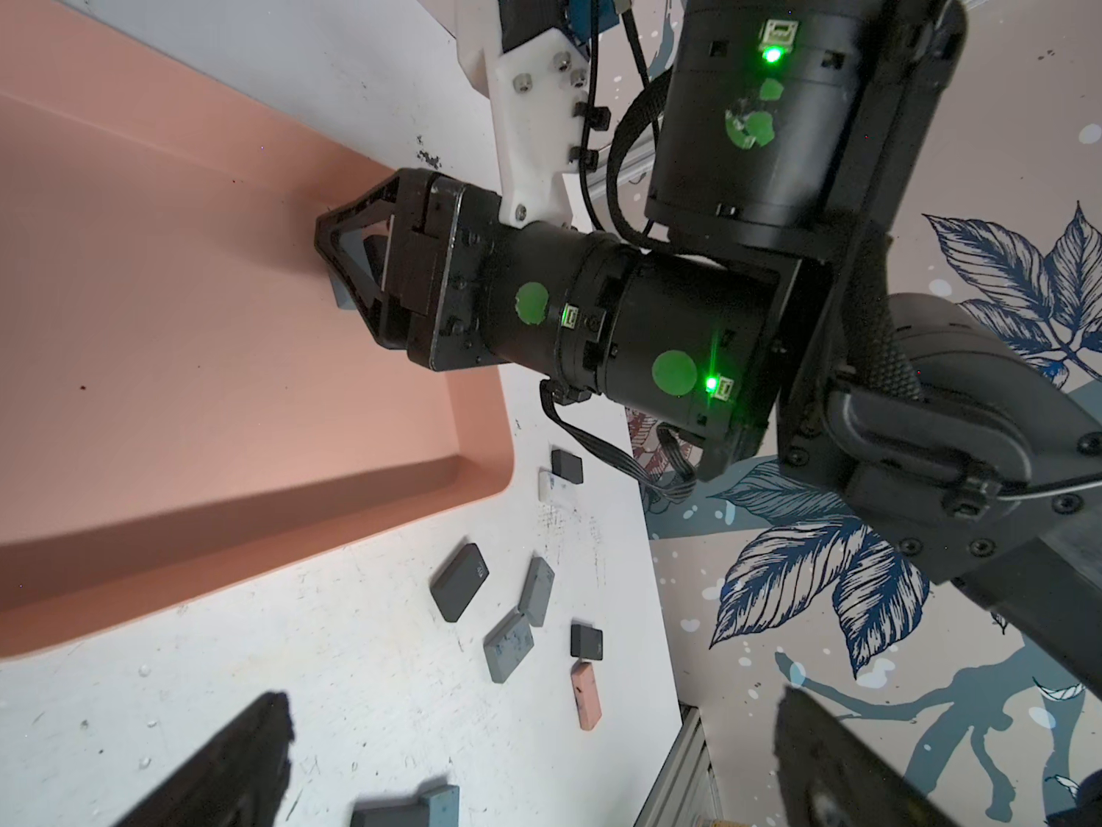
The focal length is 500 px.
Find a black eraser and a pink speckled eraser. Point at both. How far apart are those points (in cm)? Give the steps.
Black eraser: at (456, 583), depth ≈ 31.6 cm
Pink speckled eraser: at (584, 678), depth ≈ 43.0 cm
Difference in the image plane ≈ 14.4 cm
Depth difference = 43.0 - 31.6 = 11.4 cm
Distance = √(difference in the image plane² + depth difference²) = √(14.4² + 11.4²) = 18.4 cm
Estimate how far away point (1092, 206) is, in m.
0.457
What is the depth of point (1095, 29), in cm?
46.0
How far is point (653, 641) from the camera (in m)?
0.591
